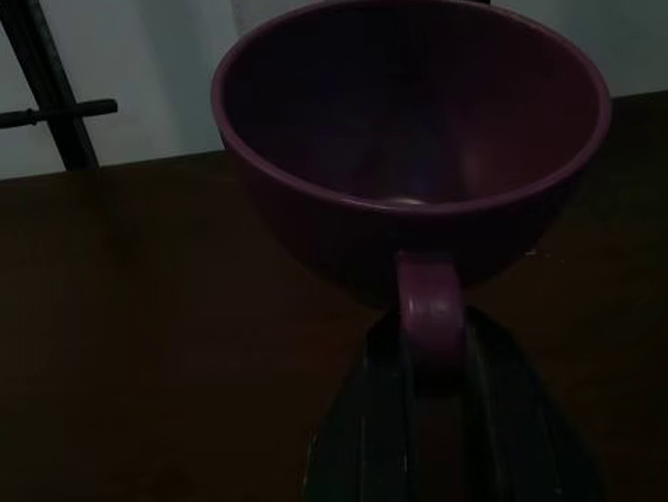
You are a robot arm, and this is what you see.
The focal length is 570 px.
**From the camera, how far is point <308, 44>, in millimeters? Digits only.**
147

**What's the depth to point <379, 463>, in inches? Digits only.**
2.8

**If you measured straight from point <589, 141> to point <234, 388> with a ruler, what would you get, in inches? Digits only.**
8.7

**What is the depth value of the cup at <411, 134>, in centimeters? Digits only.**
16.8

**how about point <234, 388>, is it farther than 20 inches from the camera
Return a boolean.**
false

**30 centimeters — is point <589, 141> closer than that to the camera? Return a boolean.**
true

